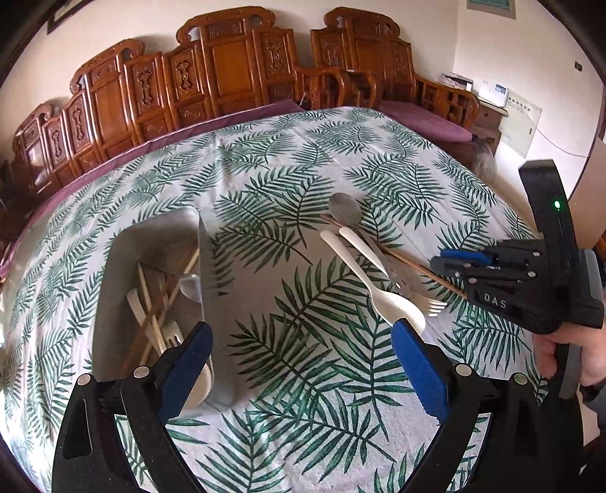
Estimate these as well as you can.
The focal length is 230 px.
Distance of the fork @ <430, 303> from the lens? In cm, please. 20 cm
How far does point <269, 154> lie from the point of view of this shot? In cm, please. 42 cm
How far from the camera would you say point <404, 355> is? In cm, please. 10 cm
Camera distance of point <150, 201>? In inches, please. 14 in
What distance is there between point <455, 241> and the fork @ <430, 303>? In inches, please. 5 in
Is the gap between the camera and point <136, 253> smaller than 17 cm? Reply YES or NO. NO
